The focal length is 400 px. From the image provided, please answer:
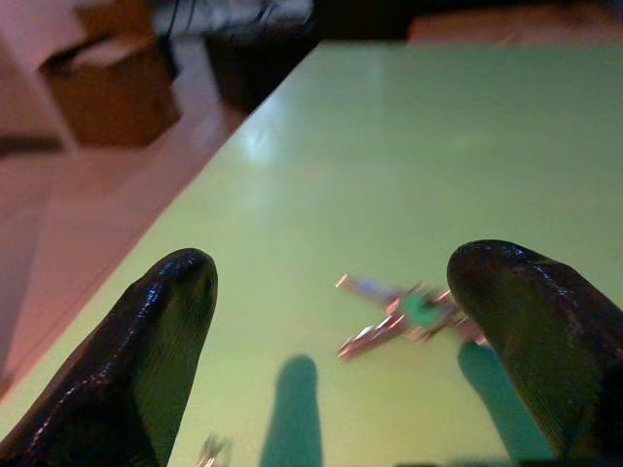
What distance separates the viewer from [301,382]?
0.161 m

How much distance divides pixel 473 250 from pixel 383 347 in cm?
8.4

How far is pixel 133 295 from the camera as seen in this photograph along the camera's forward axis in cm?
7.6

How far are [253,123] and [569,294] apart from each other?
0.317 metres

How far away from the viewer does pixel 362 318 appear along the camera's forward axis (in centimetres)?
18.1

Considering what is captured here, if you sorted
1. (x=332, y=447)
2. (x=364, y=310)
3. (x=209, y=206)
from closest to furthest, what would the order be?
(x=332, y=447) < (x=364, y=310) < (x=209, y=206)

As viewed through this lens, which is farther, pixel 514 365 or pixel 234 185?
pixel 234 185

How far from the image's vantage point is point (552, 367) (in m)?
0.071

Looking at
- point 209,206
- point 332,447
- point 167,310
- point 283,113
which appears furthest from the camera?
point 283,113

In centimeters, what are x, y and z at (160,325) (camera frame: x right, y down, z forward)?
(-2.7, 1.7, 7.1)

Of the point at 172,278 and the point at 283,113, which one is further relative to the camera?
the point at 283,113

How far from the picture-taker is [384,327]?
177 mm

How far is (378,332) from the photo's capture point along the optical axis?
0.574 ft

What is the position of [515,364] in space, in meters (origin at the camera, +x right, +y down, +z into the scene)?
(0.043, 0.028, 0.083)

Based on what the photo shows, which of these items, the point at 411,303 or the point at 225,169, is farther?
the point at 225,169

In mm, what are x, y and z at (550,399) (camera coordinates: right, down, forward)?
(44, 31, 72)

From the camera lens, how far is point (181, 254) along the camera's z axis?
95 millimetres

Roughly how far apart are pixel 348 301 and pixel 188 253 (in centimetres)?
10.8

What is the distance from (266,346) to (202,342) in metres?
0.083

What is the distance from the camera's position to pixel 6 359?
2.753 ft

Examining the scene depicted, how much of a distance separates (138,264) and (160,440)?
0.556ft

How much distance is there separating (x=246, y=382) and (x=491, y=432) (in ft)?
0.307

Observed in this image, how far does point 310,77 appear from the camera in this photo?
43.3 centimetres
